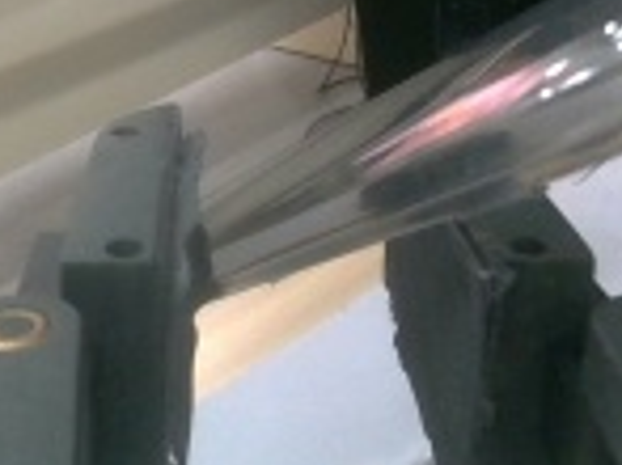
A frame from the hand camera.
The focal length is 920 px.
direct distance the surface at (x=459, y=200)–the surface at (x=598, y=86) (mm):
15
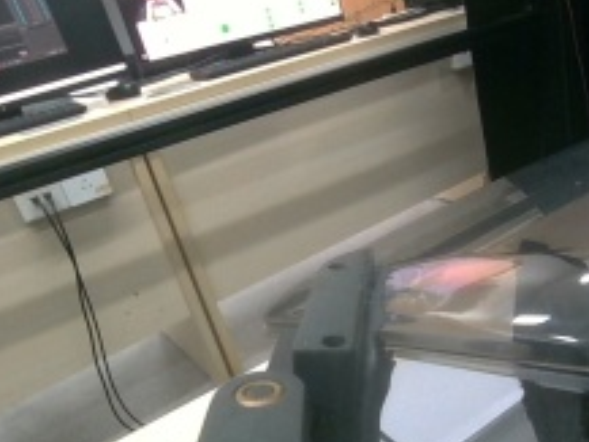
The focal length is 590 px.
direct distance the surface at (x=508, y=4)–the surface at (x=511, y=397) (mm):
1185
